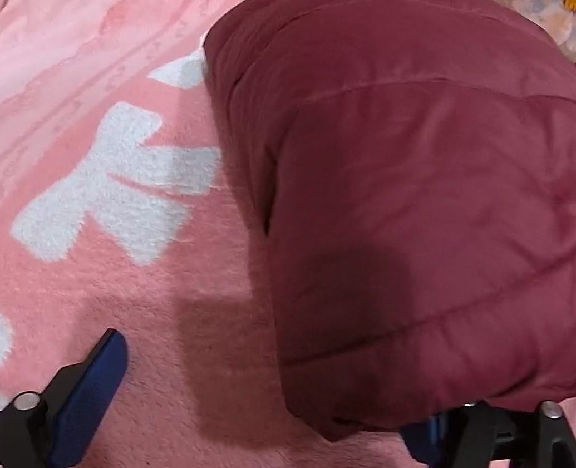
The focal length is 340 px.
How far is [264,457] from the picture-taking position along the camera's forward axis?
0.316 ft

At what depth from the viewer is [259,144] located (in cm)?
12.0

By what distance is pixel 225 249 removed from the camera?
0.470ft

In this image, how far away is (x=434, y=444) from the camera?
0.218 feet

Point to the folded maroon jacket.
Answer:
(437, 185)

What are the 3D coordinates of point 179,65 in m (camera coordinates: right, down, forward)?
(-0.083, -0.135, 0.239)

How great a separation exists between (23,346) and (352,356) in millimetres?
123

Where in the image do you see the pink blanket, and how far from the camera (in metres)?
(31, 107), 0.196 metres

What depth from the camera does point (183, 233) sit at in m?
0.145

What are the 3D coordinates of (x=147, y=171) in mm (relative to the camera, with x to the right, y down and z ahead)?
(-73, -33, 165)

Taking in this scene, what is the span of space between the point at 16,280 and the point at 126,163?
0.279 ft

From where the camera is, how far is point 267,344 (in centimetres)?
12.1

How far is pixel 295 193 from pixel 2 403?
0.441 ft

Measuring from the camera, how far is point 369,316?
0.236 ft

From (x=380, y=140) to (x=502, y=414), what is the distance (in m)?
0.079

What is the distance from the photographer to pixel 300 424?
4.12 inches

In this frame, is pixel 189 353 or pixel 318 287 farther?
pixel 189 353

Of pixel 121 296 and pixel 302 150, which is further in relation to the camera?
pixel 121 296

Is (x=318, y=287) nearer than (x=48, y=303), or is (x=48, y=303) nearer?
(x=318, y=287)
